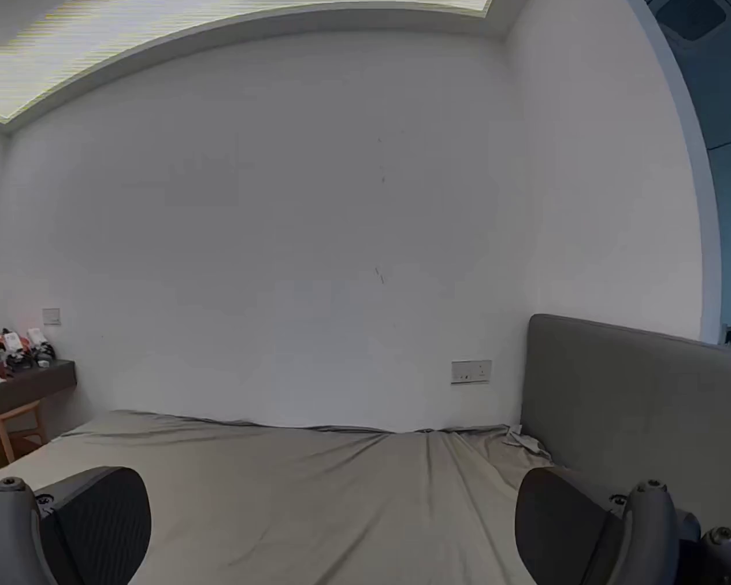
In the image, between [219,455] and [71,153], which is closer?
[219,455]

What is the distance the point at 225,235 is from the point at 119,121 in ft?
3.174

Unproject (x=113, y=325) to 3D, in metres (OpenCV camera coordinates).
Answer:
(-1.216, 0.139, 1.276)

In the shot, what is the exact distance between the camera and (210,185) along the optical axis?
1.282 meters

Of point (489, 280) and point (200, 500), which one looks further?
point (489, 280)

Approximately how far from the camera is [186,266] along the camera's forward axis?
128.5 cm

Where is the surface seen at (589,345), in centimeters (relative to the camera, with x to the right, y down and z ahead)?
(69.9, 14.8, 87.1)

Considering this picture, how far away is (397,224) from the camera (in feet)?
4.283

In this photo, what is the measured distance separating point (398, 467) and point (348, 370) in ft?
1.476

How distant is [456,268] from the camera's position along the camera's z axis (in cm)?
131.5

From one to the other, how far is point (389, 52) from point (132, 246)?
1509mm

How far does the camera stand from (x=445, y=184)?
1.308 m

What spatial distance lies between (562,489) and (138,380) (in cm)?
170.4

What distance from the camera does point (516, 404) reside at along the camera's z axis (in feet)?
4.378

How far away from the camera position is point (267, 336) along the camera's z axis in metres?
1.300

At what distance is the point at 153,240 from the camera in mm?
1277

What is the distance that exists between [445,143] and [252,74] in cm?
94.1

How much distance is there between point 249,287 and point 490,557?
124.0 centimetres

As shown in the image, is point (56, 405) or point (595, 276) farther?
point (56, 405)

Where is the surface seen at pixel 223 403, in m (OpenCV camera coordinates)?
(-0.620, 0.485, 1.302)

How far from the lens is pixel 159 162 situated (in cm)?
127.1

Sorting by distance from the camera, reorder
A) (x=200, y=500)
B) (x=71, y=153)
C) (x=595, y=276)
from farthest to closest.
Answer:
(x=71, y=153) > (x=595, y=276) > (x=200, y=500)

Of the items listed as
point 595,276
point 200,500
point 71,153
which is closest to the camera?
point 200,500
